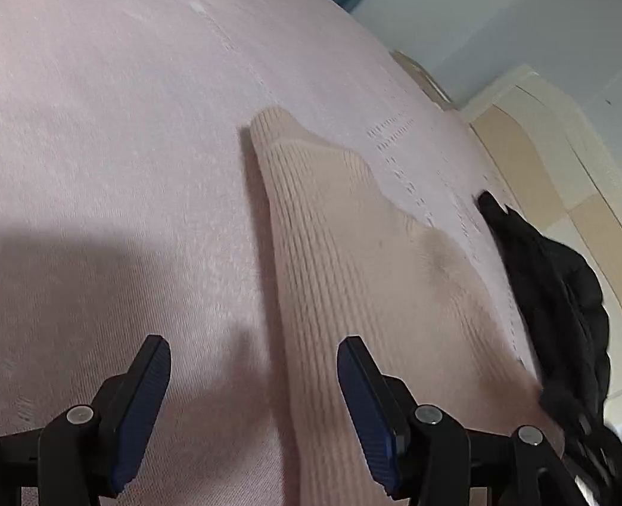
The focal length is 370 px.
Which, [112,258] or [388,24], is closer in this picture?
[112,258]

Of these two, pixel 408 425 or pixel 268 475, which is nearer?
pixel 408 425

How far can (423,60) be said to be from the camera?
2187mm

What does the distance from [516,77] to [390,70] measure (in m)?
1.064

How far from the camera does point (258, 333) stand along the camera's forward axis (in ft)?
0.620

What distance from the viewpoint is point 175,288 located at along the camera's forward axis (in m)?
0.168

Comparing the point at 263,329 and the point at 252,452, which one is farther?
the point at 263,329

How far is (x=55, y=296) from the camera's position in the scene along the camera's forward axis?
0.123 m

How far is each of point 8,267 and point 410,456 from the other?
0.156 metres

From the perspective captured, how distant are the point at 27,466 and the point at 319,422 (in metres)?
0.131

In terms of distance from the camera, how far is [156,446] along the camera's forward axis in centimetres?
12.0

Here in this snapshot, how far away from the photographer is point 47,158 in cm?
14.7

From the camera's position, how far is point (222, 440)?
0.141m

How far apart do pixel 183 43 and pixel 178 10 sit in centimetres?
9.0

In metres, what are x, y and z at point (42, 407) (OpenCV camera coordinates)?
(-0.094, 0.058, 0.098)

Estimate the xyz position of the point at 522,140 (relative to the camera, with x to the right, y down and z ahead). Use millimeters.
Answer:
(1051, -525, 1518)

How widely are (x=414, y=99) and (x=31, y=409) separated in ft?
3.791

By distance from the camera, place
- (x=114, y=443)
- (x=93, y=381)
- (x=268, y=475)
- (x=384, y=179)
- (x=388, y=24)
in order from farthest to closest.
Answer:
(x=388, y=24)
(x=384, y=179)
(x=268, y=475)
(x=93, y=381)
(x=114, y=443)

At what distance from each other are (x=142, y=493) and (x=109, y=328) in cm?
6.9

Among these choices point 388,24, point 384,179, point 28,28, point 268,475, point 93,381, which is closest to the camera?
point 93,381

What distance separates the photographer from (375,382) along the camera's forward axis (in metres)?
0.093

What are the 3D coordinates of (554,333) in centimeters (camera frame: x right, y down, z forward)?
(49.3, 15.7, 60.2)

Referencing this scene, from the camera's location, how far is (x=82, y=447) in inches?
2.22
